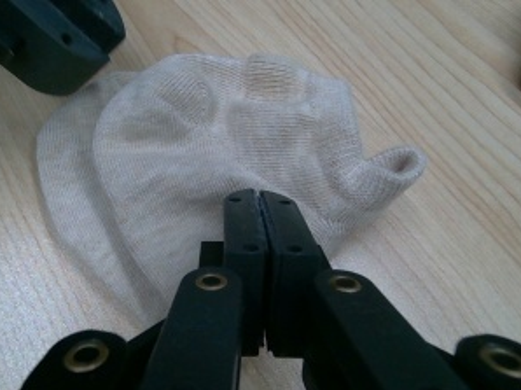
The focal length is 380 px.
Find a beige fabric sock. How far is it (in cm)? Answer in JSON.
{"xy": [198, 128], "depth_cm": 10.0}
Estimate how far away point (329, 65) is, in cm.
15.4
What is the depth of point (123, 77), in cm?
12.8
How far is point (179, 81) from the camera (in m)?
0.10
